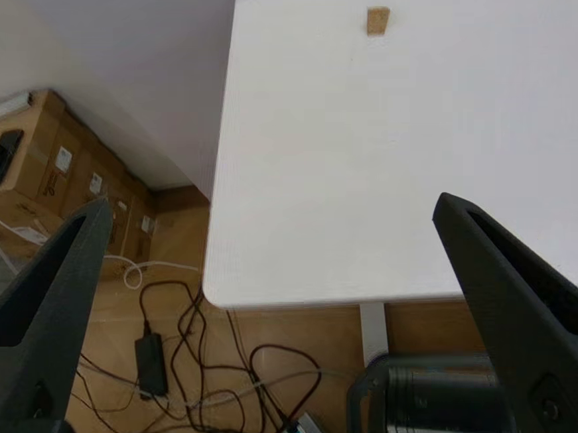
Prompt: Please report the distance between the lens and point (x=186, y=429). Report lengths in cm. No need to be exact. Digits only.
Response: 119

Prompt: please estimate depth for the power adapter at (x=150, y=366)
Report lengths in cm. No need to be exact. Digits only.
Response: 129

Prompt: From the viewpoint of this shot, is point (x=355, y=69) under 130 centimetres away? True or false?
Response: True

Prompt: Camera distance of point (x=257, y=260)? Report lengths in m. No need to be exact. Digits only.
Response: 0.51

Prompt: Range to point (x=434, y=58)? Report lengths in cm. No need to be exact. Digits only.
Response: 57

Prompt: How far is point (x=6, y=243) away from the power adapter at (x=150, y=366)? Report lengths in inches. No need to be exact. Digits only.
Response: 23

